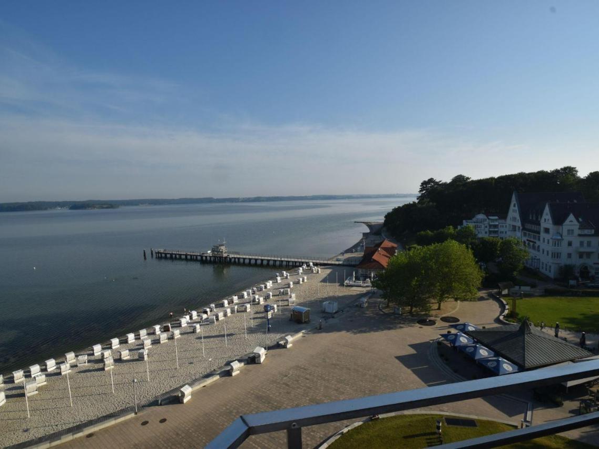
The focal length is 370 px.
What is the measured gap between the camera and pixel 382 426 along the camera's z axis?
47.1 ft

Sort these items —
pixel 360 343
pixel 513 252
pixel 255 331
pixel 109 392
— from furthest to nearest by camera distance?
pixel 513 252 > pixel 255 331 > pixel 360 343 > pixel 109 392

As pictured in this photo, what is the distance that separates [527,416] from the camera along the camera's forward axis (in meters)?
14.5

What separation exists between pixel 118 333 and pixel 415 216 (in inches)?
2292

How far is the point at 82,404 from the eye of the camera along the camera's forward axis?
60.7ft

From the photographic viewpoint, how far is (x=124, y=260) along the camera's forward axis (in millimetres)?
67885

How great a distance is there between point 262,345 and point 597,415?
24.0 m

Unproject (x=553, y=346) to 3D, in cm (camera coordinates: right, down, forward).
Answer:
(1250, 599, 1766)

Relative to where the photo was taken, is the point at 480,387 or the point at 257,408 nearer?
the point at 480,387

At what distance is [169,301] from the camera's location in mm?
40826

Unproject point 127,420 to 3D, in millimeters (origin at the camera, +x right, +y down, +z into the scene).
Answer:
(-7436, 8485, 16152)

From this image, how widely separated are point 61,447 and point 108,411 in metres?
2.78

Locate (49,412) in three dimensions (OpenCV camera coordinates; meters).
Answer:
(-11.98, 9.03, 18.04)

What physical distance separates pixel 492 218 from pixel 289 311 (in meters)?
43.6

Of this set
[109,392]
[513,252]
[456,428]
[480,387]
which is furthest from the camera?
[513,252]

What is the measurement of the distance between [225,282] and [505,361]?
38412 millimetres

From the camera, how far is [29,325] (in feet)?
111

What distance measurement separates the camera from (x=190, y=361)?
22834mm

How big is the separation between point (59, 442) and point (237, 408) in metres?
7.00

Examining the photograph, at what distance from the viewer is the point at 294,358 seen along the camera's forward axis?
21.6 m

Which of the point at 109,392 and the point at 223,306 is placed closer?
the point at 109,392

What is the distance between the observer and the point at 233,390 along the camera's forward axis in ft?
59.7
